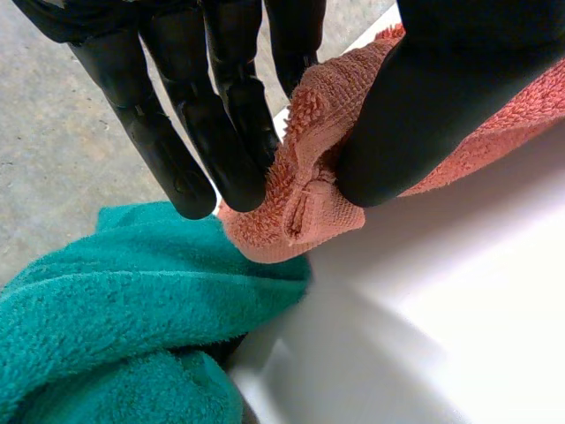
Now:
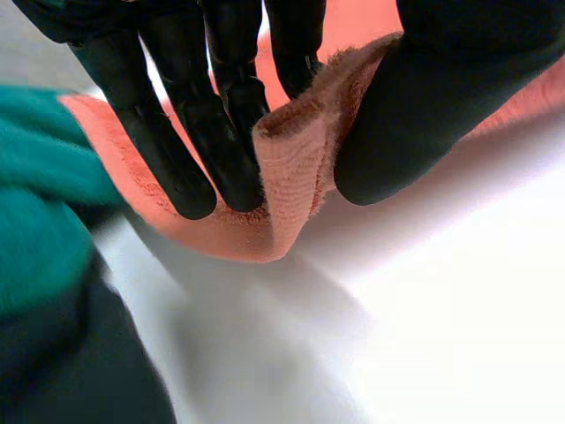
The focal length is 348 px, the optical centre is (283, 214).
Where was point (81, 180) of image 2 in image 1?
[217, 319]
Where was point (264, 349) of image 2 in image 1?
out of view
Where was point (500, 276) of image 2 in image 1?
out of view
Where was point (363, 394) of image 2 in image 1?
out of view
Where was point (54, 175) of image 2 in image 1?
[189, 322]
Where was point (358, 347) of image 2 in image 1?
out of view
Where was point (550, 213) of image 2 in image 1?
out of view
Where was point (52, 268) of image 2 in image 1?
out of view
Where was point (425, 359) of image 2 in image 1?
out of view
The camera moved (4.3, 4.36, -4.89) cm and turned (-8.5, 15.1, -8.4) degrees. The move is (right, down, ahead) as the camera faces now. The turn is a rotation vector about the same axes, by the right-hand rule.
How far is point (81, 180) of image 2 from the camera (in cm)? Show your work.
In image 1: (217, 319)
Lens distortion: small
Corrected for the turn = (217, 319) rotated by (8.5, -15.1, 8.4) degrees = (106, 254)
Shift in y = 254 - 180 = 74 px
Pixels from centre = 254 - 214 = 40 px
Depth = (focal length * move down - pixels from centre * move ahead) / shift = (348 * 4.36 - 40 * (-4.89)) / 74 = (1517.28 - (-195.6)) / 74 = 1712.88 / 74 = 23.1 cm
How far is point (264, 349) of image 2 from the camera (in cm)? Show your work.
In image 1: out of view, so can't triangulate
Estimated depth: about 18.2 cm
